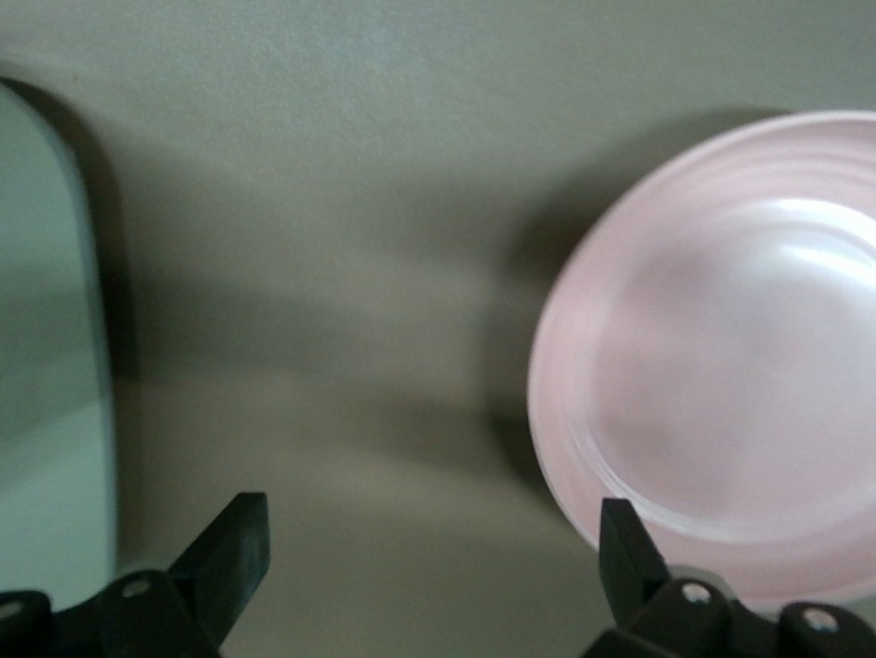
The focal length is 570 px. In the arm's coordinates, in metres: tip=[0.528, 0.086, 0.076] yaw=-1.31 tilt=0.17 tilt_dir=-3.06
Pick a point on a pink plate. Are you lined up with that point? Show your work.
Pink plate: pixel (732, 360)
Going straight down, the gripper lands at: (451, 412)
Error right in the image ~ 0.115 m
Error up in the image ~ 0.024 m
Image right, in the arm's axes = (cos(yaw), sin(yaw)) = (cos(-1.31), sin(-1.31)) = (0.258, -0.966)
Image up, in the arm's axes = (-sin(yaw), cos(yaw)) = (0.966, 0.258)
Move = error right * image right + error up * image up = 0.115 * (0.258, -0.966) + 0.024 * (0.966, 0.258) = (0.053, -0.105) m
Goal = tip + move = (0.528, 0.086) + (0.053, -0.105) = (0.581, -0.019) m
Distance to move = sqrt(0.053**2 + (-0.105)**2) = 0.118 m
Lined up (within 0.02 m)? 0.118 >= 0.02, so no
